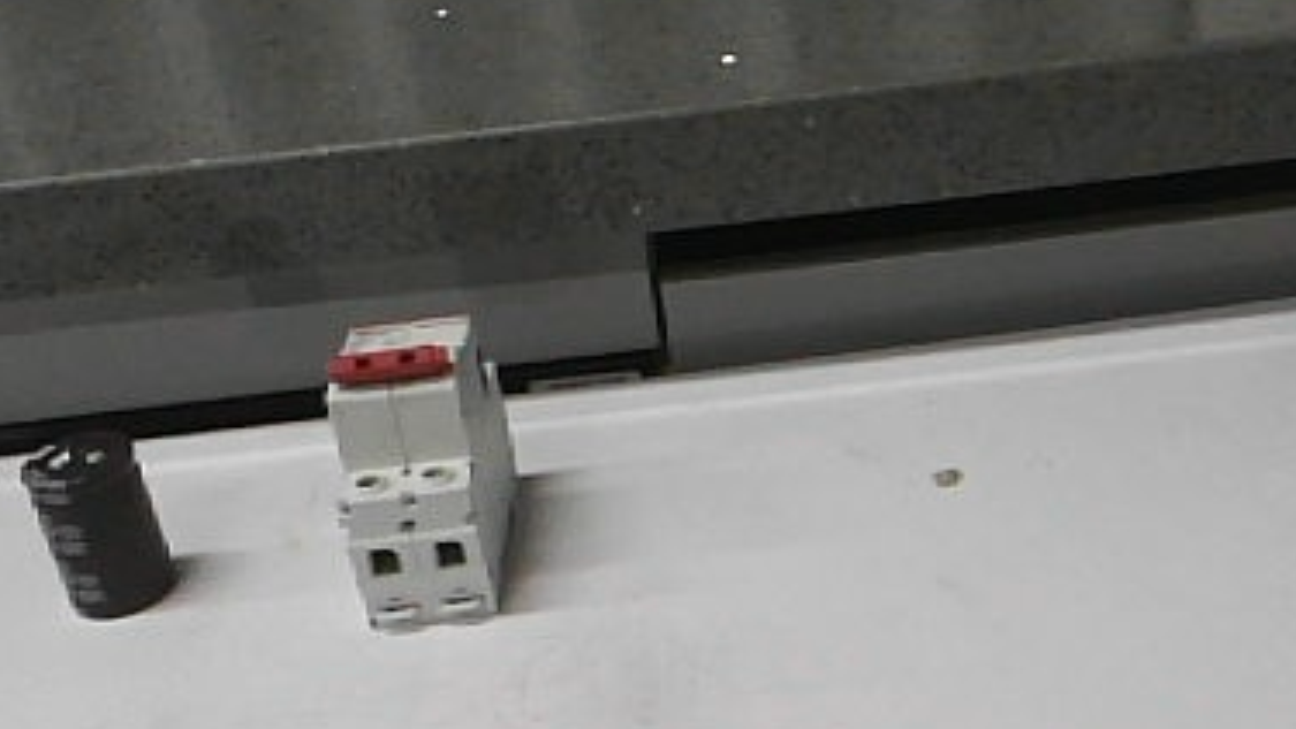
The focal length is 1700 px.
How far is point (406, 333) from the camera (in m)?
0.475
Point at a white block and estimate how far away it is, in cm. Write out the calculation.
Location: (430, 478)
Edge pixels: (406, 321), (443, 623)
Size in the image = √((443 - 406)² + (623 - 321)²) = 304 px
Actual size ≈ 8.4 cm
Distance from the camera = focal length × actual size / size in the image = 1700 × 8.4 / 304 = 47.0 cm
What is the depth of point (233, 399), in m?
0.580
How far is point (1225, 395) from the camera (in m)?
0.528
